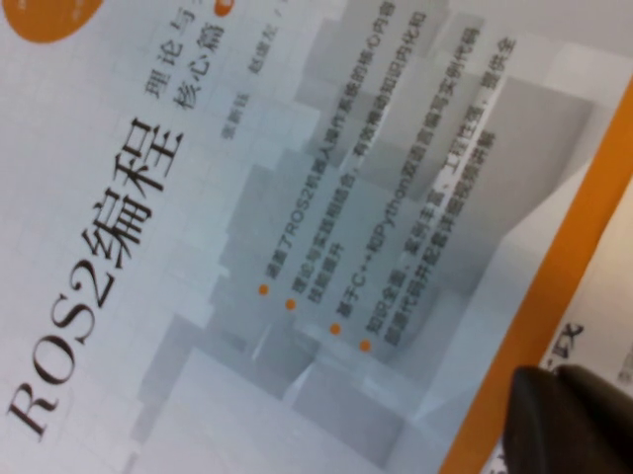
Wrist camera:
The front-to-back separation from the spot at (539,458) back to the spot at (627,358) is 47 mm.
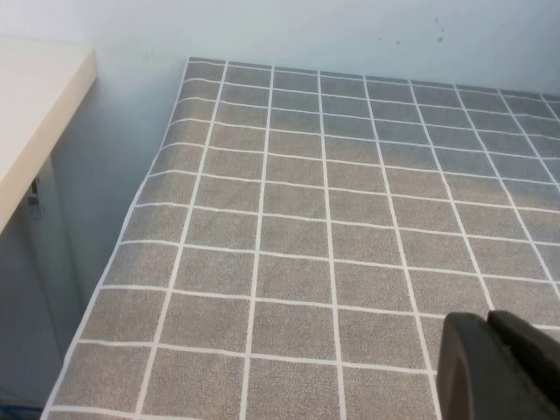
The front-to-back separation from the spot at (465,381) back to the spot at (314,159) is 363 mm.
